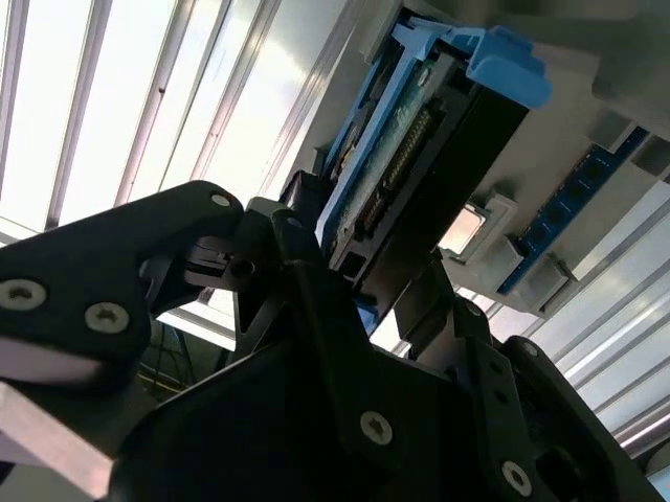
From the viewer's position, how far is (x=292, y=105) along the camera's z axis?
24.8 centimetres

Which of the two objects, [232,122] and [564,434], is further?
[232,122]

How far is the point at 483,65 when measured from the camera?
8.2cm

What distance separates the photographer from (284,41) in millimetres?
230

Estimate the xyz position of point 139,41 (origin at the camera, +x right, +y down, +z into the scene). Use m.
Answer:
(-0.109, -0.118, 0.233)

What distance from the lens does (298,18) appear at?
0.22 meters

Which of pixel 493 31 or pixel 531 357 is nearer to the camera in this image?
pixel 493 31

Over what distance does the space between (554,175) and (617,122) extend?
0.139 ft

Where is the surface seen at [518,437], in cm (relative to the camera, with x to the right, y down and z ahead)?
(3.5, 3.5, 7.7)

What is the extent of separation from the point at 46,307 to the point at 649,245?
1.143 feet

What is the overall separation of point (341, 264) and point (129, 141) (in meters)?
0.21

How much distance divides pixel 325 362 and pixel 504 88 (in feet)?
0.21

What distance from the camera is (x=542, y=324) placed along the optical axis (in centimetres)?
32.9

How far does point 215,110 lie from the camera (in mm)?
251

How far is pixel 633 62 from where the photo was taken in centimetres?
10.0

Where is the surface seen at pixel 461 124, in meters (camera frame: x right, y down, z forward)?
(0.030, -0.029, 0.097)

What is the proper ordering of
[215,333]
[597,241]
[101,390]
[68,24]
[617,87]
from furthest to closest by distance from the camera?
1. [215,333]
2. [597,241]
3. [68,24]
4. [617,87]
5. [101,390]

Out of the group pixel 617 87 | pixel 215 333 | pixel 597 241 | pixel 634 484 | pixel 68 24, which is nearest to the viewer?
pixel 634 484

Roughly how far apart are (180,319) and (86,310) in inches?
11.50

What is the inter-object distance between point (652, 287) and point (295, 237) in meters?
0.32

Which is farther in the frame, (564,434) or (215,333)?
(215,333)

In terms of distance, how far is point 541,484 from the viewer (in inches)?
2.71

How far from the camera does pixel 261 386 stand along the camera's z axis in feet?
0.23
